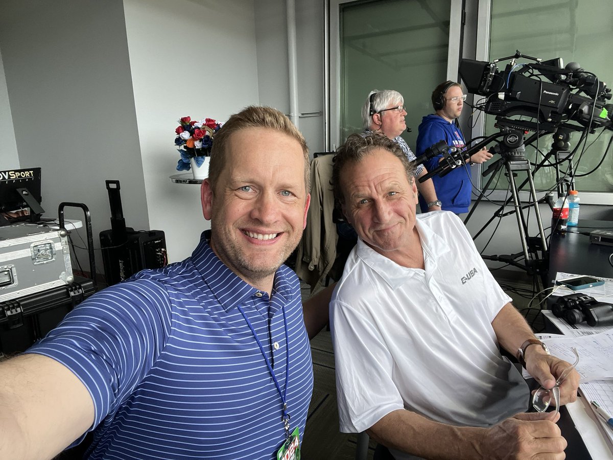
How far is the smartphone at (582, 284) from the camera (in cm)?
124.5
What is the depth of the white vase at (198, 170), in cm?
310.4
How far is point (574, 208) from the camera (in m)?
2.324
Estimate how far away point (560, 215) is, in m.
2.262
